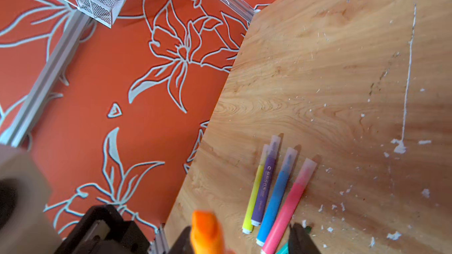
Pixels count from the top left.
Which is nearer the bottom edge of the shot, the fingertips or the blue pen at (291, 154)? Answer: the fingertips
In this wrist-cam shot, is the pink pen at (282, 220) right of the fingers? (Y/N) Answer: Y
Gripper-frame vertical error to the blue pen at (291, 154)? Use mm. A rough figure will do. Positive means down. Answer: 119
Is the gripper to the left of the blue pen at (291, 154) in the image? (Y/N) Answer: Y
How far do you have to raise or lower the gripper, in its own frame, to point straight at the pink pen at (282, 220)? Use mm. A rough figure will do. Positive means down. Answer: 166
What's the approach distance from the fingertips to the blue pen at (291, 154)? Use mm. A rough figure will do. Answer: 206
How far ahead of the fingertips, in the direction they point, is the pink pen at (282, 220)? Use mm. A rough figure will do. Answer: 137
